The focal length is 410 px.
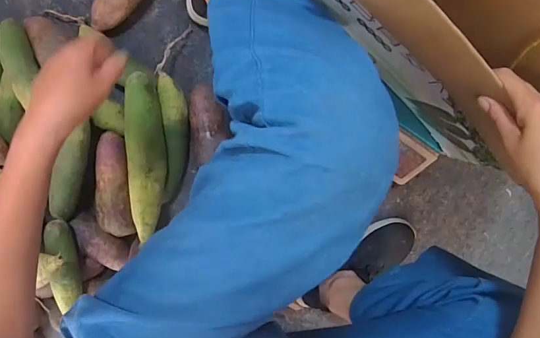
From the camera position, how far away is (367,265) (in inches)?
25.81

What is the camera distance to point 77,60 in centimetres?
31.6

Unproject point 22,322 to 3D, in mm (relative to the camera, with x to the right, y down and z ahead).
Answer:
(-202, 123, 271)

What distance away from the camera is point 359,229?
290mm

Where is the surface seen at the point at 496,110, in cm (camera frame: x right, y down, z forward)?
(21.2, -6.1, 33.4)

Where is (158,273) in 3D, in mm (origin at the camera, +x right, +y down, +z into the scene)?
(-90, 84, 312)

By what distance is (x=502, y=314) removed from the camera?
34.3 cm

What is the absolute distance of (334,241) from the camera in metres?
0.282

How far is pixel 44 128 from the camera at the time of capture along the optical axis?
283 millimetres

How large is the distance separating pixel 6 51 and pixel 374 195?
577 mm

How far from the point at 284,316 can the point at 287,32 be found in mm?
409

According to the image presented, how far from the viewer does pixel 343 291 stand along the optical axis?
0.619 meters

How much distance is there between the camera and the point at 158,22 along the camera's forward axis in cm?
62.6

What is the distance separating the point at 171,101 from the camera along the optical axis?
60.5 cm

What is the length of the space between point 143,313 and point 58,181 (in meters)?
0.364
